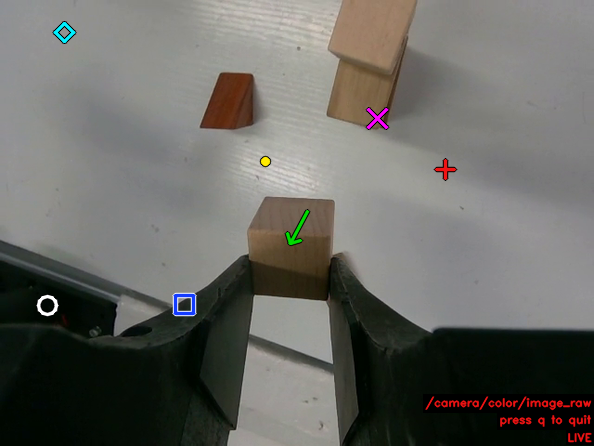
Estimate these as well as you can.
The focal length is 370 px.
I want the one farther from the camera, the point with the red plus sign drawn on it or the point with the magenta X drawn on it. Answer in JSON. {"value": "point with the red plus sign drawn on it"}
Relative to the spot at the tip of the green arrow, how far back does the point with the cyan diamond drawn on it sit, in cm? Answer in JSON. {"value_cm": 19.9}
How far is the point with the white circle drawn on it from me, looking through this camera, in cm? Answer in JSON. {"value_cm": 41.2}
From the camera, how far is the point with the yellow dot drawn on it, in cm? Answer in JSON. {"value_cm": 32.4}
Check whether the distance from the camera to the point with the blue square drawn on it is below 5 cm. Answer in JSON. {"value": false}
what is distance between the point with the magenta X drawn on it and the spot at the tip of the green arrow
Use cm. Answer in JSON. {"value_cm": 10.0}
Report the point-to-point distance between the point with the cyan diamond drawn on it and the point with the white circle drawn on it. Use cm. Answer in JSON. {"value_cm": 29.1}
